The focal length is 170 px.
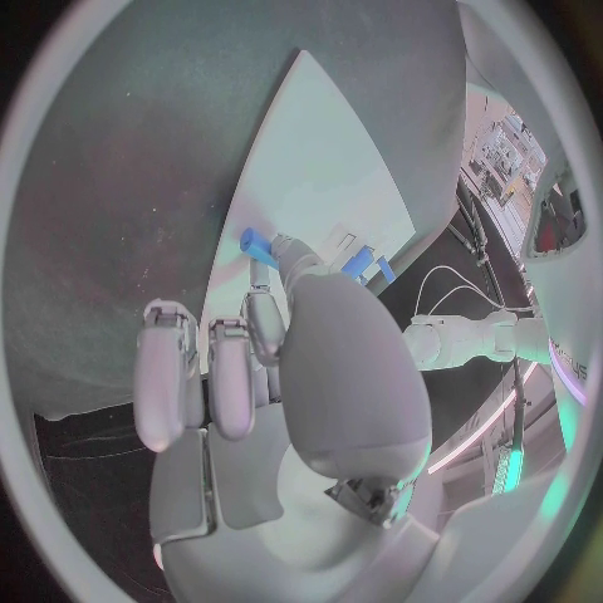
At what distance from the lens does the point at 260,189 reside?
0.319 feet

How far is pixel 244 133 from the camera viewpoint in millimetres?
70

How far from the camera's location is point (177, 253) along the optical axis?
0.101 m

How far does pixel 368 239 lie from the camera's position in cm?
22.4

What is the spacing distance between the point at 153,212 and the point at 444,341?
52.0cm

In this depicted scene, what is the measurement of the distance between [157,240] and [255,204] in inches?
2.63

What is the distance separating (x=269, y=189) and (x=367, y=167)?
0.089 meters

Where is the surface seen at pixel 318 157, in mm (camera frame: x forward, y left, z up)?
(98, -16, 77)

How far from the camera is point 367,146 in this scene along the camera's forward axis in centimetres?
10.5

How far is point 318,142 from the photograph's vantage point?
0.292 ft

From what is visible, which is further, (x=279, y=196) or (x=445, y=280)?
(x=445, y=280)

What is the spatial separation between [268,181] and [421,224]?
1.251 feet

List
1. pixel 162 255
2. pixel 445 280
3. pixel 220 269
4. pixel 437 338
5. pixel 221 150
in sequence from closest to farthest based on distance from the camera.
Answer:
1. pixel 221 150
2. pixel 162 255
3. pixel 220 269
4. pixel 437 338
5. pixel 445 280

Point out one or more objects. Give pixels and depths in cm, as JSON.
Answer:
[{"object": "board", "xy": [315, 165], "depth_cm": 10.2}, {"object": "peg", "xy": [258, 246], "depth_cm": 11.5}]

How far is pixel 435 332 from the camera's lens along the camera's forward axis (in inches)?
12.92

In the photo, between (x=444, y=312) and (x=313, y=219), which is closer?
(x=313, y=219)

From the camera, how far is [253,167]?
84 millimetres

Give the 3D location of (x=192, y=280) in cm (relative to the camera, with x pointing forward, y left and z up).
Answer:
(12.8, 8.6, 1.4)
